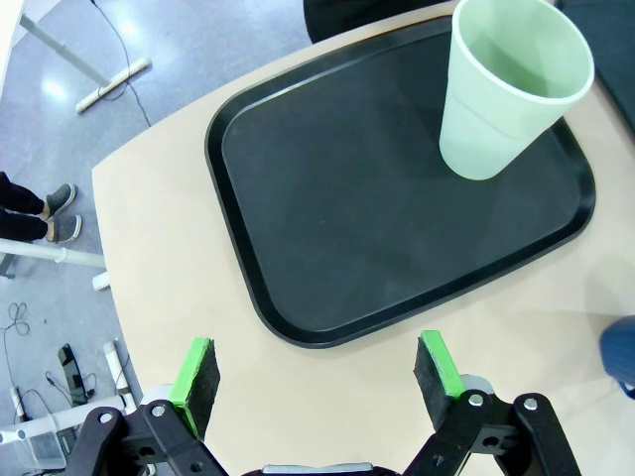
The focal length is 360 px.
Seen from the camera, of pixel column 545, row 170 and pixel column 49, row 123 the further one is pixel column 49, row 123.
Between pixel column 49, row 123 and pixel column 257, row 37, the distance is 137.6 centimetres.
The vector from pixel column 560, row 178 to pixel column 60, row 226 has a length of 186.8 centimetres.
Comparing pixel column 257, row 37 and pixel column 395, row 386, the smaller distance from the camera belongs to pixel column 395, row 386.
